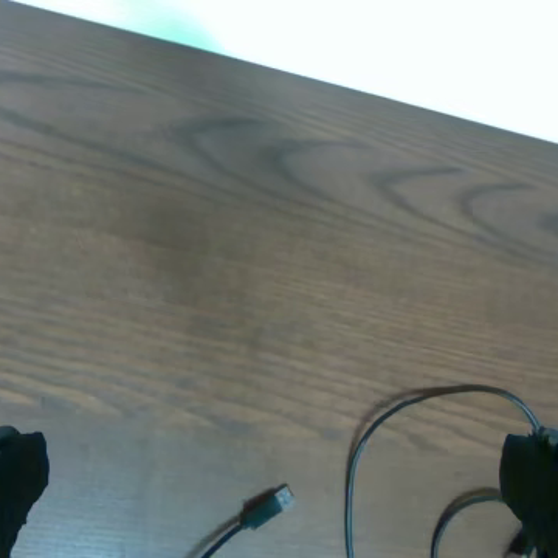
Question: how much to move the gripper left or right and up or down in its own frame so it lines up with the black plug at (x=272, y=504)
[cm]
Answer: 0.4 left, then 25.6 down

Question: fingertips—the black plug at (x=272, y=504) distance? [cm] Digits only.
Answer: 32.6

